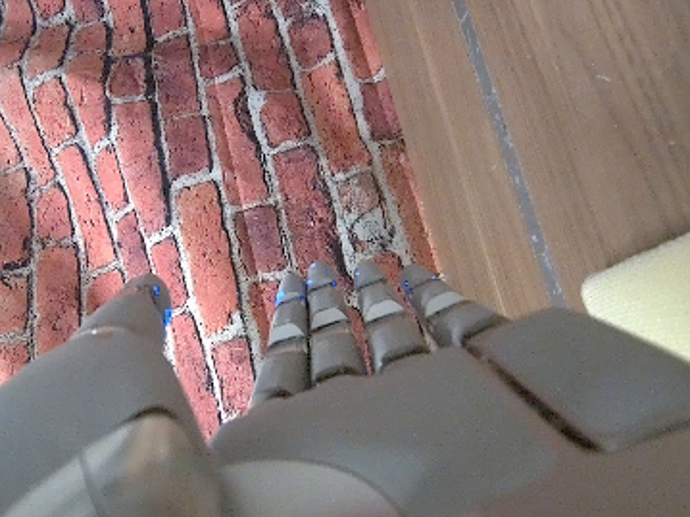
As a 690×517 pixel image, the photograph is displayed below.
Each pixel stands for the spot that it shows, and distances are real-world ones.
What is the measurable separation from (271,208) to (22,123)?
17.78 inches

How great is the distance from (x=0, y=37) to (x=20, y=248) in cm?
38.3

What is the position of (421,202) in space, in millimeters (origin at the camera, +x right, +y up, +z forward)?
(92, 65, 584)

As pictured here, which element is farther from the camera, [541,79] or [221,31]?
[221,31]

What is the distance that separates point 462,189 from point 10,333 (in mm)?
593

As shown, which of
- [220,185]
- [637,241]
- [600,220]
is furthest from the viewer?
[220,185]

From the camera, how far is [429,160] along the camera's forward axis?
506 mm

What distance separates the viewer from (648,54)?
190 millimetres

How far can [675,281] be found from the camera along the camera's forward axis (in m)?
0.178

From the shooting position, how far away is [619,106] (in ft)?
0.694

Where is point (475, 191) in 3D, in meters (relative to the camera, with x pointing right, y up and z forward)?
(0.106, 0.052, 0.396)

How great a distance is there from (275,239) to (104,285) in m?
0.283

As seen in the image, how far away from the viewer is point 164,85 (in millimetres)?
602

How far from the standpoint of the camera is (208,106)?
59.3 centimetres

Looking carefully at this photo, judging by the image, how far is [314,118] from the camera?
0.607 m

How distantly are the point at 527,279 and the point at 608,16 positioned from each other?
0.174m

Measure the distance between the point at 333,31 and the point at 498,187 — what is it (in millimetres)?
425

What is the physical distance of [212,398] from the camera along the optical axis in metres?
0.507

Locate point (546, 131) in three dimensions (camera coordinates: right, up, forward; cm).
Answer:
(10.9, 6.5, 27.0)

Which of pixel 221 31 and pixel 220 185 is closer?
pixel 220 185

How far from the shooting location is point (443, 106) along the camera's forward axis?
16.78 inches

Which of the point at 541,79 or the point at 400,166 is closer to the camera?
the point at 541,79

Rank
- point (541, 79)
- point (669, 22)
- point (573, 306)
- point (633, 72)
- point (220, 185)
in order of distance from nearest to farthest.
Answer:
point (669, 22) < point (633, 72) < point (541, 79) < point (573, 306) < point (220, 185)
